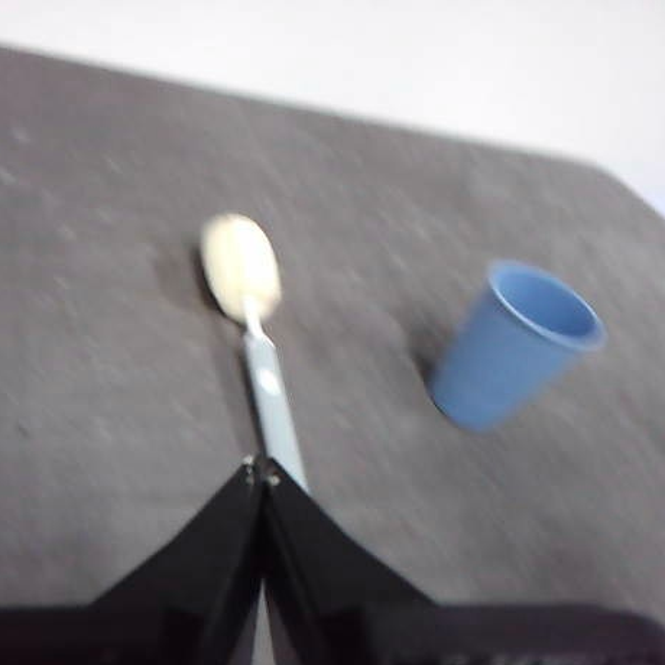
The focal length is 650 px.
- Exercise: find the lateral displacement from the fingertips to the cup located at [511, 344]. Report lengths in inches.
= 6 right
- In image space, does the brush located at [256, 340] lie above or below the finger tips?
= above
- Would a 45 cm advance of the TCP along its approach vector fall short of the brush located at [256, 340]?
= no
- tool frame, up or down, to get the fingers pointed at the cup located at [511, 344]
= down
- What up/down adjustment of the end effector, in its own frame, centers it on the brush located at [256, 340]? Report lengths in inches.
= 3 down
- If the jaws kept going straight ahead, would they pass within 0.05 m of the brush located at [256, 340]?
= no
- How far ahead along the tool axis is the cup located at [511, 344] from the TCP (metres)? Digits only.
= 0.29
